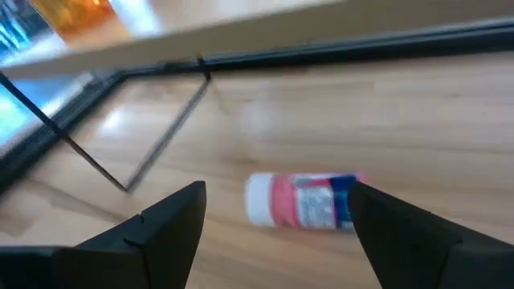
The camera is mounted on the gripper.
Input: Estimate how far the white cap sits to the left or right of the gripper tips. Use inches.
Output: For the white cap: 0.3in left.
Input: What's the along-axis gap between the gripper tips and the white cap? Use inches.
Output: Still 2.8in.
